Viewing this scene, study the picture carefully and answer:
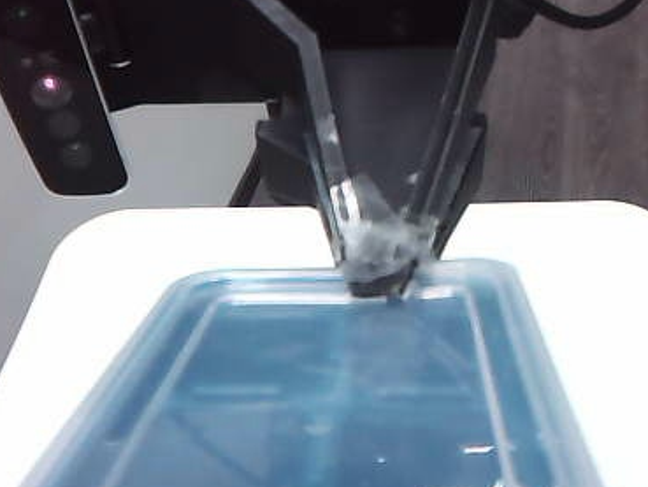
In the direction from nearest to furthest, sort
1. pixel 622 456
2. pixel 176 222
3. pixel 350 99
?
pixel 622 456, pixel 350 99, pixel 176 222

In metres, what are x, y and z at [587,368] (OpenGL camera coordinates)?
(0.054, -0.026, -0.160)

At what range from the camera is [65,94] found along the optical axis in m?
0.218

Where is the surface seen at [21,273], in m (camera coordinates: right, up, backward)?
(-0.410, -0.042, -1.128)

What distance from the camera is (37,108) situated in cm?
21.9

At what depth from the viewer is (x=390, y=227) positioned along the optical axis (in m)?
0.158

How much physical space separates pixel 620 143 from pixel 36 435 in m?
1.757

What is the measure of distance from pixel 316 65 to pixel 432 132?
0.028 meters

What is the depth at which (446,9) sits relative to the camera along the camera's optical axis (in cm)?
17.7

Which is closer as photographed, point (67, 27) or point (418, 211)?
point (418, 211)

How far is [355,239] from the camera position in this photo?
161 millimetres

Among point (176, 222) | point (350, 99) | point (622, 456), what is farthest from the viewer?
point (176, 222)

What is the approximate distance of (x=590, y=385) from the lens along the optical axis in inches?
6.18

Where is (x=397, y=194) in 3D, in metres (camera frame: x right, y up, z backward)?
(0.015, 0.010, -0.161)

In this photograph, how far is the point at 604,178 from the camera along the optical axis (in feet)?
5.476

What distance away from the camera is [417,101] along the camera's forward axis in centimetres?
17.2

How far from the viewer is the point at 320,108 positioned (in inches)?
6.26

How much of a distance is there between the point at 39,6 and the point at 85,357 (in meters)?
0.091

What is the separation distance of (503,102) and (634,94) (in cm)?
30.7

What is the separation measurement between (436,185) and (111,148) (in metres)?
0.103

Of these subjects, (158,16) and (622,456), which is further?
(158,16)

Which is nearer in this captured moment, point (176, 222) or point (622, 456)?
point (622, 456)

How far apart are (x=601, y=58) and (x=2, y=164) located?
4.833ft
